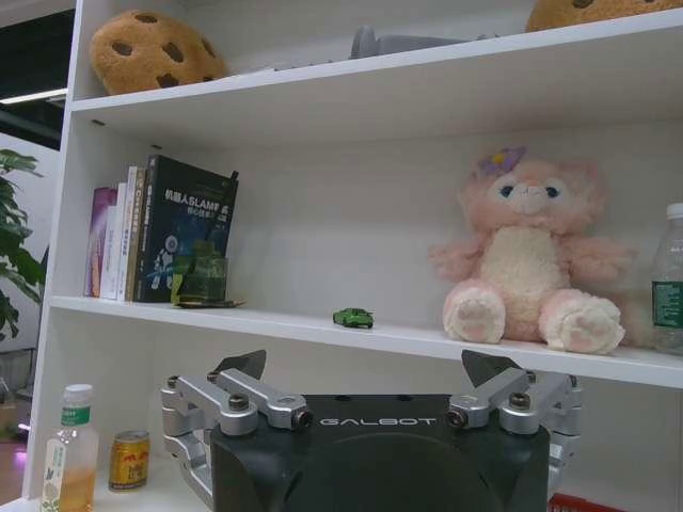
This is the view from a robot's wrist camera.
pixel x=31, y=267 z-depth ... 91.6 in
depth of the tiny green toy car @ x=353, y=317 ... 21.3 in
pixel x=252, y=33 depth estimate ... 35.0 in
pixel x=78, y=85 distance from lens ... 29.0 in
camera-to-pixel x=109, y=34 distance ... 28.1 in
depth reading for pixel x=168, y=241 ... 29.0 in
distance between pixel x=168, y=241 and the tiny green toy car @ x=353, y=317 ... 15.4 in
